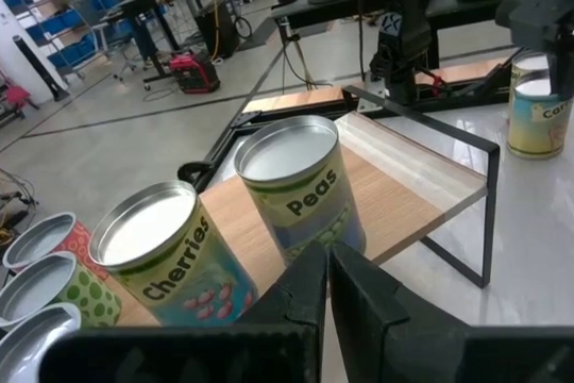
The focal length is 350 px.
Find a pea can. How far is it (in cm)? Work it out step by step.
Pixel: (541, 112)
Edges: (534, 157), (546, 71)
Size in the image = sqrt((546 - 534)^2 + (157 - 71)^2) = 87 px
Actual size: about 11.2 cm
Distance from the camera = focal length * actual size / size in the image = 350 * 11.2 / 87 = 45.1 cm
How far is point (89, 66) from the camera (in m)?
5.62
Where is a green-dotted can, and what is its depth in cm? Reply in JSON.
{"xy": [56, 281], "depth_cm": 25.8}
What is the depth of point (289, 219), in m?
0.21
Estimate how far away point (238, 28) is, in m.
4.83
